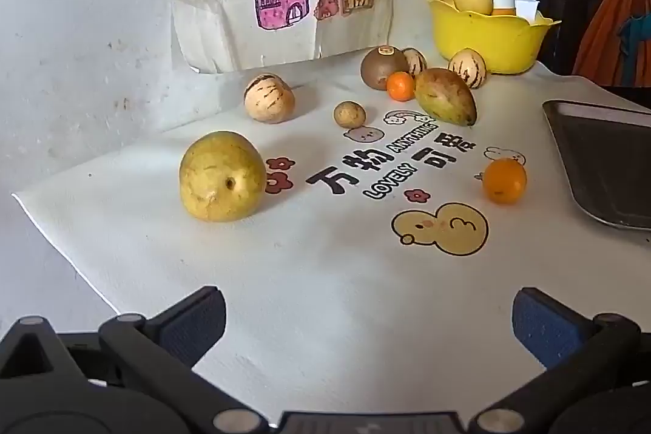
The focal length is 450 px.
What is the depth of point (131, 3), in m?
0.303
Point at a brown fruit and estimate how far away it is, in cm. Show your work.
Pixel: (383, 61)
Opposite edges: (364, 81), (400, 51)
Size in pixels = √((400 − 364)² + (81 − 51)²) = 47 px
True size ≈ 5.7 cm
Distance = focal length × true size ÷ size in pixels = 450 × 5.7 ÷ 47 = 54.6 cm
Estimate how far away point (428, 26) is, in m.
0.736
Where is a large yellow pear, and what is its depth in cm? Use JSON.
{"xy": [221, 173], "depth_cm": 23.8}
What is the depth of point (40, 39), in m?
0.247
